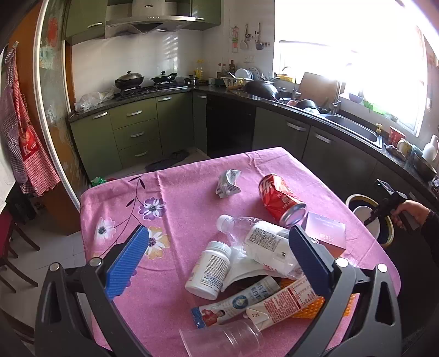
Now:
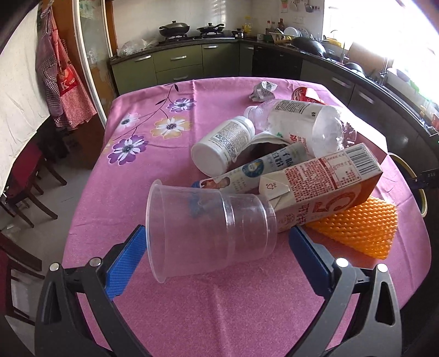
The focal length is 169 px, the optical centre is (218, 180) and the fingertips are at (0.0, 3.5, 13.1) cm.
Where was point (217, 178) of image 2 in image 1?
[214, 310]
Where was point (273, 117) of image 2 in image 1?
[249, 248]
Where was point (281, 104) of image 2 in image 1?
[254, 235]
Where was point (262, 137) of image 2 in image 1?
[242, 270]
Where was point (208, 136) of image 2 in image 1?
[198, 277]
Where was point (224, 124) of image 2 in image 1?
[206, 258]
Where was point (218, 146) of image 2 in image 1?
[208, 286]
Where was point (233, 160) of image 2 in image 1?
[221, 290]
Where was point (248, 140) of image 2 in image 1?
[228, 266]
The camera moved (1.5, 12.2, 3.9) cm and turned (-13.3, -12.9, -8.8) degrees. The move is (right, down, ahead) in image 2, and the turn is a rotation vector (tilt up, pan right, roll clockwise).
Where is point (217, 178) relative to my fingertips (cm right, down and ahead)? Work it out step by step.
Same point in image 1: (214, 310)
Lens distortion: too large to triangulate
Depth by eye ≈ 16.0 cm
Right of the camera = (x - centre x) × depth / focal length = (217 - 218) × 16.0 / 169 = -0.1 cm
Down from the camera = (y - centre y) × depth / focal length = (178 - 180) × 16.0 / 169 = -0.2 cm
Offset = (right, down, depth) - fingertips = (-0.1, -0.2, 16.0) - (0.0, 3.5, 13.1) = (-0.1, -3.7, 2.9) cm
Would the fingertips close on that exact spot? no
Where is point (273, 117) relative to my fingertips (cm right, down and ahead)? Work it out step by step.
Same point in image 1: (249, 248)
Lens distortion: too large to triangulate
Depth by eye ≈ 17.3 cm
Right of the camera ≈ 6.2 cm
Down from the camera ≈ -7.1 cm
Offset = (right, down, depth) - fingertips = (6.2, -7.1, 17.3) - (0.0, 3.5, 13.1) = (6.2, -10.6, 4.2) cm
Would the fingertips close on that exact spot? no
